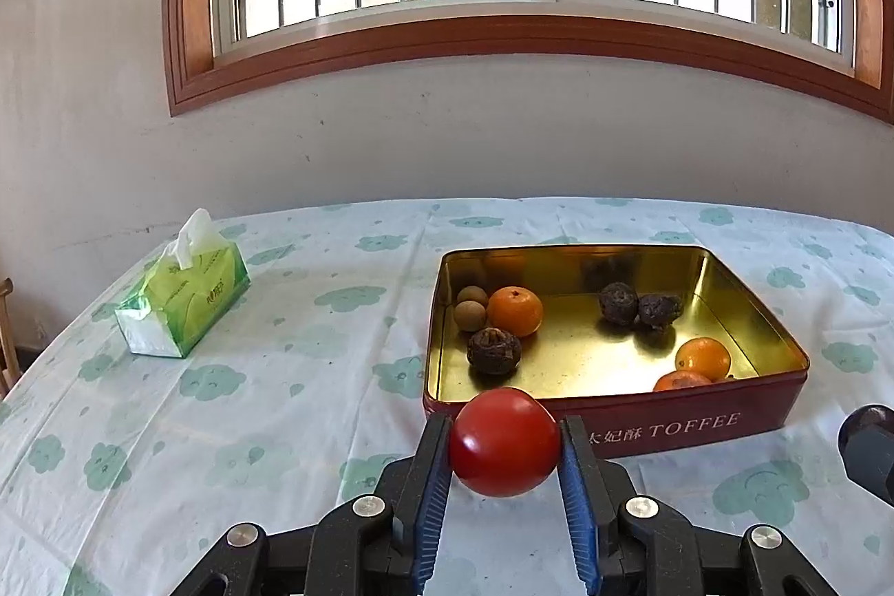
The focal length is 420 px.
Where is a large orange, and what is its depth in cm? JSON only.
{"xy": [514, 308], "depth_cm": 31.6}
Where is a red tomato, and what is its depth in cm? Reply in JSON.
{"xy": [506, 442], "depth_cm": 10.6}
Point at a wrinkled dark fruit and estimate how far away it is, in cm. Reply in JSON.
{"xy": [491, 349], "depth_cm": 28.5}
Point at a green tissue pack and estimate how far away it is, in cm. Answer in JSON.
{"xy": [197, 277], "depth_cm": 32.9}
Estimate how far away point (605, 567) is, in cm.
6.8
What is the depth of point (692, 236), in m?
0.500
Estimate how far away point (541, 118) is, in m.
0.654
